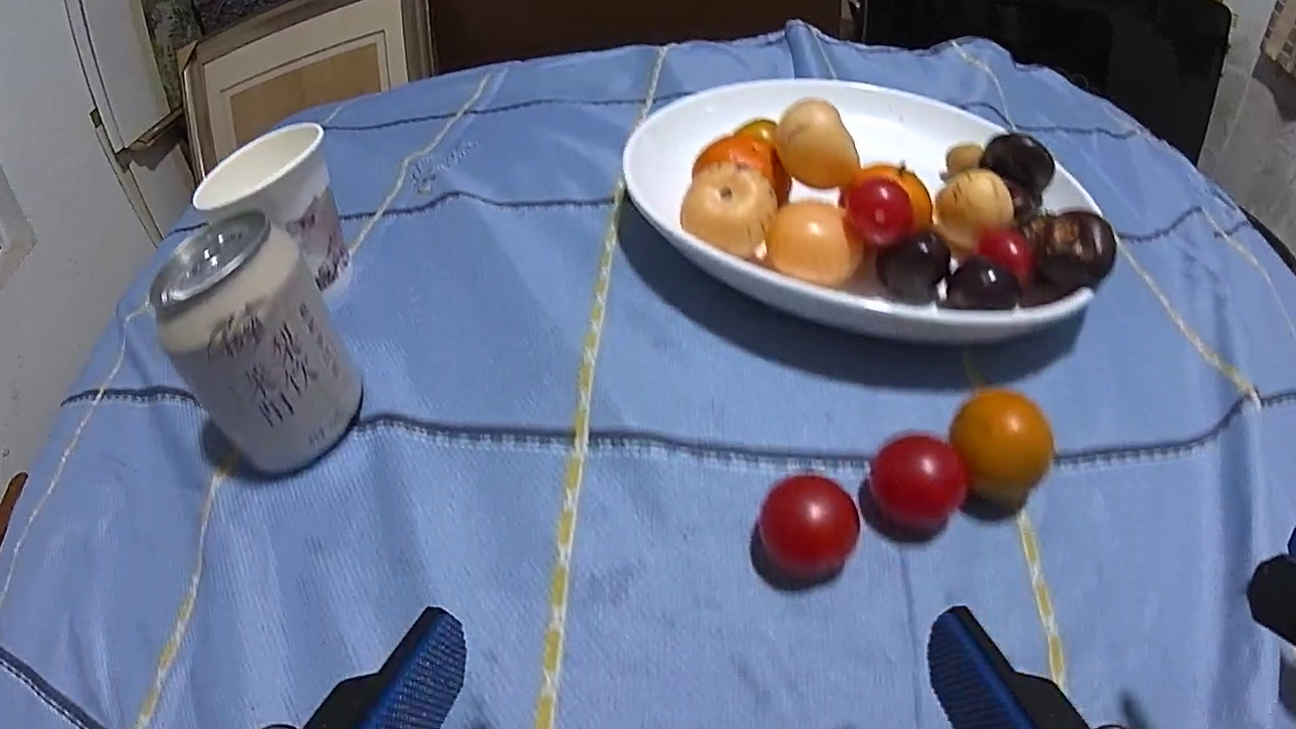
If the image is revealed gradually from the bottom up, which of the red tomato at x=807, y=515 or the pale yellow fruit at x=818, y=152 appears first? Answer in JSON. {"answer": "the red tomato"}
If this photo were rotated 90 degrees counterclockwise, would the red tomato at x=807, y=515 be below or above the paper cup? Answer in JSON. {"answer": "above"}
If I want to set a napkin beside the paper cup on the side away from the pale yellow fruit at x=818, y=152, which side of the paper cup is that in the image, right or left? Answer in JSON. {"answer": "left"}
